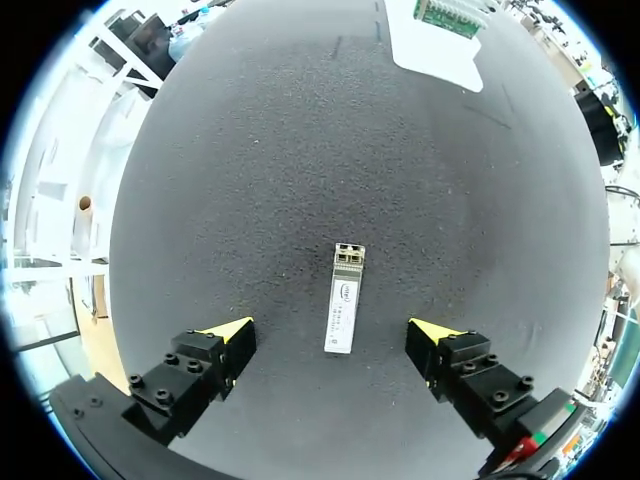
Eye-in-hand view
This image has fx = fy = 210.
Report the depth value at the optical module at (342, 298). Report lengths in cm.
10.0
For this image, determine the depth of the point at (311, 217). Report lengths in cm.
10.9
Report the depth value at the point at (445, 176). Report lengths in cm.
10.8
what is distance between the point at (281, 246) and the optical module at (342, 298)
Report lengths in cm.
4.2
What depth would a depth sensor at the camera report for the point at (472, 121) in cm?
10.8
